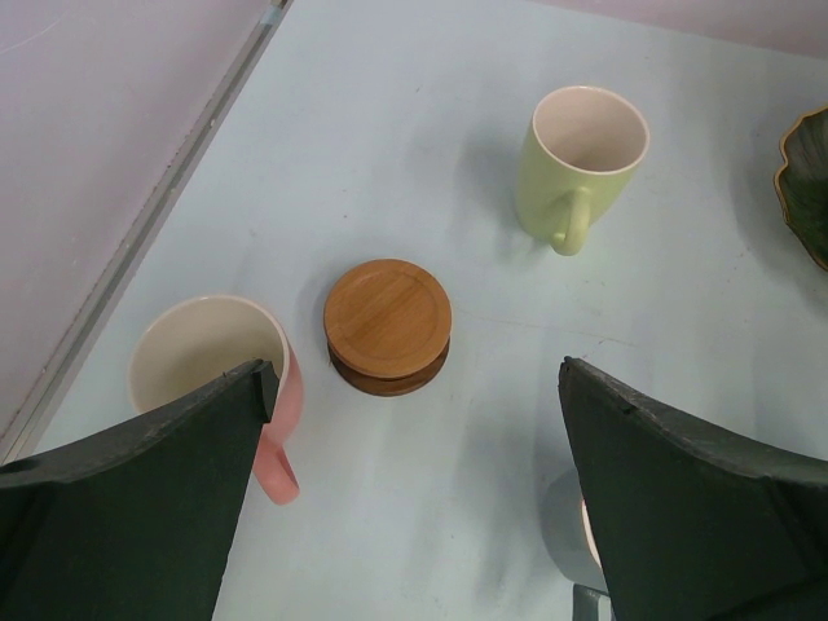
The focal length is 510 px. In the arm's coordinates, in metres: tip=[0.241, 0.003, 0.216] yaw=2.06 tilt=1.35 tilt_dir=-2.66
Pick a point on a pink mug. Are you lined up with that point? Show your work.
Pink mug: at (208, 335)
Where the gripper would land if lowered straight down: (407, 484)
Offset right in the picture ≈ -0.117 m
Offset up in the picture ≈ 0.071 m
Picture right, in the arm's axes = (cos(yaw), sin(yaw)) = (cos(2.06), sin(2.06)) = (-0.470, 0.883)
Picture up, in the arm's axes = (-sin(yaw), cos(yaw)) = (-0.883, -0.470)
Move = offset right · picture right + offset up · picture up = -0.117 · (-0.470, 0.883) + 0.071 · (-0.883, -0.470) = (-0.008, -0.137) m
Goal = tip + move = (0.241, 0.003) + (-0.008, -0.137) = (0.233, -0.134) m
Length of the move = √((-0.008)² + (-0.137)²) = 0.137 m
Lined up (within 0.02 m)? 0.137 ≥ 0.02, so no
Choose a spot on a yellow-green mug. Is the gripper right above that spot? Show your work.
Yellow-green mug: at (588, 136)
Where the gripper would land if lowered straight down: (407, 484)
Offset right in the picture ≈ 0.135 m
Offset up in the picture ≈ 0.241 m
Picture right, in the arm's axes = (cos(yaw), sin(yaw)) = (cos(2.06), sin(2.06)) = (-0.470, 0.883)
Picture up, in the arm's axes = (-sin(yaw), cos(yaw)) = (-0.883, -0.470)
Move = offset right · picture right + offset up · picture up = 0.135 · (-0.470, 0.883) + 0.241 · (-0.883, -0.470) = (-0.276, 0.006) m
Goal = tip + move = (0.241, 0.003) + (-0.276, 0.006) = (-0.035, 0.009) m
Length of the move = √((-0.276)² + 0.006²) = 0.276 m
Lined up (within 0.02 m)? 0.276 ≥ 0.02, so no
